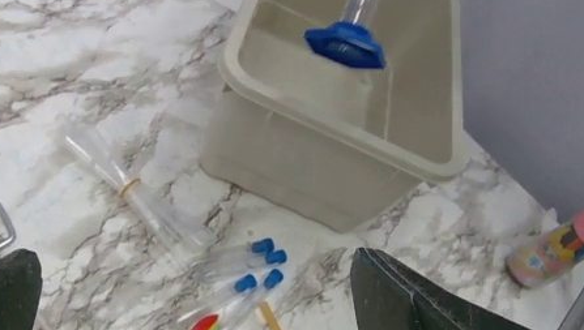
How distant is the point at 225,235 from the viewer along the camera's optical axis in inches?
20.08

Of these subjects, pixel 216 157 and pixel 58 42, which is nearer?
pixel 216 157

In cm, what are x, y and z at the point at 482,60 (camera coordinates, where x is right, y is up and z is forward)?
(23.8, 13.1, 75.3)

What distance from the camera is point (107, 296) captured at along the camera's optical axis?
1.405 feet

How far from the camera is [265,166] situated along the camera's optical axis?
19.74 inches

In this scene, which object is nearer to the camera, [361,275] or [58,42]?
[361,275]

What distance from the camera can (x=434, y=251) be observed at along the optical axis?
61.6 centimetres

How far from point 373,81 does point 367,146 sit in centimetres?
30.6

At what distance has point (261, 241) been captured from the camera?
1.676ft

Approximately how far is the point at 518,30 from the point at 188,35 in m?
0.390

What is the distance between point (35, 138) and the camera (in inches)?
18.92

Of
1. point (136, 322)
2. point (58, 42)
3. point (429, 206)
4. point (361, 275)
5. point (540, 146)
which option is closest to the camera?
point (361, 275)

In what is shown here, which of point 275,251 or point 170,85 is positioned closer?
point 275,251

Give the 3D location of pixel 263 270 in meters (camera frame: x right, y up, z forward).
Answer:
(-0.027, -0.095, 0.506)

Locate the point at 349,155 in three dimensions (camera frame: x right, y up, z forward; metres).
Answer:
(0.044, 0.007, 0.462)

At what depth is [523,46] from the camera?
0.713 m

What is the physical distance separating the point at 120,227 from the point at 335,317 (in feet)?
0.680

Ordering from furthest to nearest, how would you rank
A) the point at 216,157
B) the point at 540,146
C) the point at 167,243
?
the point at 540,146, the point at 216,157, the point at 167,243

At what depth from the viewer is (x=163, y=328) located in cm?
43.5

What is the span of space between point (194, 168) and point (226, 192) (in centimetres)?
3.9

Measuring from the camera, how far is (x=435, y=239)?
2.052 feet

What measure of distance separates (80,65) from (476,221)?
468 mm

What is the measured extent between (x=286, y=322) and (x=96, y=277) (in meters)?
0.167
